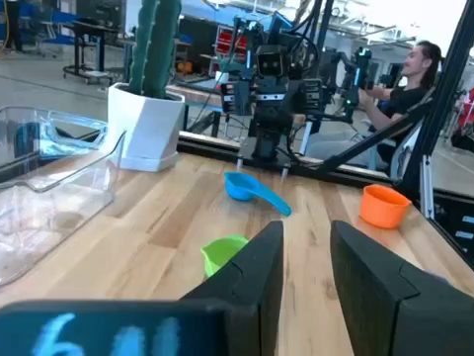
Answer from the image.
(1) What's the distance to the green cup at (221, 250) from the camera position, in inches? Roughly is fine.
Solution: 15 inches.
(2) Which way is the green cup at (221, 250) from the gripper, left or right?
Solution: Left.
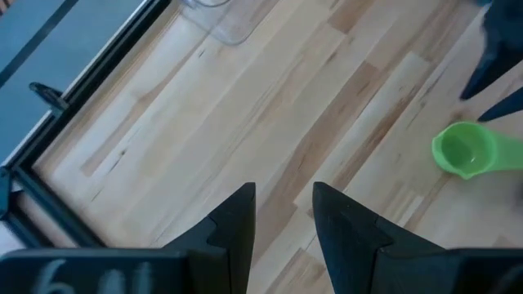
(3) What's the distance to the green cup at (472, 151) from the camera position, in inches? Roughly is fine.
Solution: 14 inches.
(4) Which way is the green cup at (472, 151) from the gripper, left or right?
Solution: Right.
